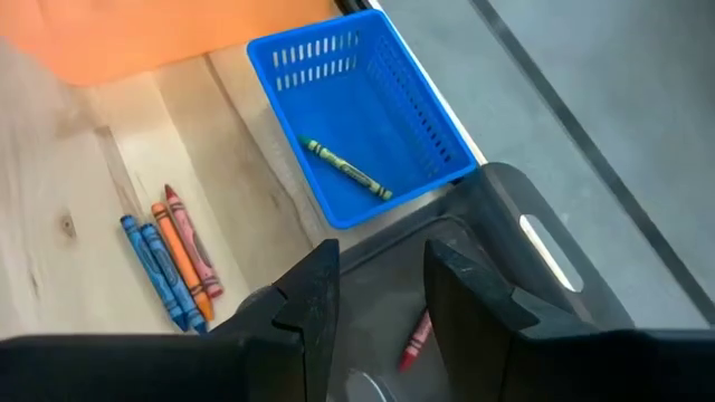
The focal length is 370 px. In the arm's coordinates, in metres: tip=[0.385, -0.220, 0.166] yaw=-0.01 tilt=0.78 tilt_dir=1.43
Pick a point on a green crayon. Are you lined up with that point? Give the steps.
Green crayon: pixel (311, 144)
Where the gripper would land if lowered straight down: (343, 317)
Gap right in the picture ≈ -0.029 m
Gap up in the picture ≈ 0.130 m
Picture right, in the arm's axes = (cos(yaw), sin(yaw)) = (cos(-0.01), sin(-0.01)) = (1.000, -0.010)
Picture up, in the arm's axes = (-sin(yaw), cos(yaw)) = (0.010, 1.000)
Move = gap right × picture right + gap up × picture up = -0.029 × (1.000, -0.010) + 0.130 × (0.010, 1.000) = (-0.028, 0.130) m
Goal = tip + move = (0.385, -0.220) + (-0.028, 0.130) = (0.357, -0.090) m
Length of the move = √((-0.028)² + 0.130²) = 0.133 m
Lined up (within 0.02 m)? 0.133 ≥ 0.02, so no
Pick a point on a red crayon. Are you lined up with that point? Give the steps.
Red crayon: pixel (420, 334)
Where the gripper would land if lowered straight down: (343, 317)
Gap right in the picture ≈ 0.055 m
Gap up in the picture ≈ -0.011 m
Picture right, in the arm's axes = (cos(yaw), sin(yaw)) = (cos(-0.01), sin(-0.01)) = (1.000, -0.010)
Picture up, in the arm's axes = (-sin(yaw), cos(yaw)) = (0.010, 1.000)
Move = gap right × picture right + gap up × picture up = 0.055 × (1.000, -0.010) + (-0.011) × (0.010, 1.000) = (0.055, -0.012) m
Goal = tip + move = (0.385, -0.220) + (0.055, -0.012) = (0.440, -0.232) m
Length of the move = √(0.055² + (-0.012)²) = 0.056 m
Lined up (within 0.02 m)? 0.056 ≥ 0.02, so no
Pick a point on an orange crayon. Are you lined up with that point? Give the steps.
Orange crayon: pixel (160, 211)
Where the gripper would land if lowered straight down: (343, 317)
Gap right in the picture ≈ -0.133 m
Gap up in the picture ≈ 0.069 m
Picture right, in the arm's axes = (cos(yaw), sin(yaw)) = (cos(-0.01), sin(-0.01)) = (1.000, -0.010)
Picture up, in the arm's axes = (-sin(yaw), cos(yaw)) = (0.010, 1.000)
Move = gap right × picture right + gap up × picture up = -0.133 × (1.000, -0.010) + 0.069 × (0.010, 1.000) = (-0.132, 0.070) m
Goal = tip + move = (0.385, -0.220) + (-0.132, 0.070) = (0.253, -0.150) m
Length of the move = √((-0.132)² + 0.070²) = 0.149 m
Lined up (within 0.02 m)? 0.149 ≥ 0.02, so no
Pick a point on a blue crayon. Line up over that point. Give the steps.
Blue crayon: pixel (127, 219)
Where the gripper would land if lowered straight down: (343, 317)
Gap right in the picture ≈ -0.154 m
Gap up in the picture ≈ 0.061 m
Picture right, in the arm's axes = (cos(yaw), sin(yaw)) = (cos(-0.01), sin(-0.01)) = (1.000, -0.010)
Picture up, in the arm's axes = (-sin(yaw), cos(yaw)) = (0.010, 1.000)
Move = gap right × picture right + gap up × picture up = -0.154 × (1.000, -0.010) + 0.061 × (0.010, 1.000) = (-0.153, 0.063) m
Goal = tip + move = (0.385, -0.220) + (-0.153, 0.063) = (0.232, -0.157) m
Length of the move = √((-0.153)² + 0.063²) = 0.165 m
Lined up to begin with (within 0.02 m)? 0.165 ≥ 0.02, so no
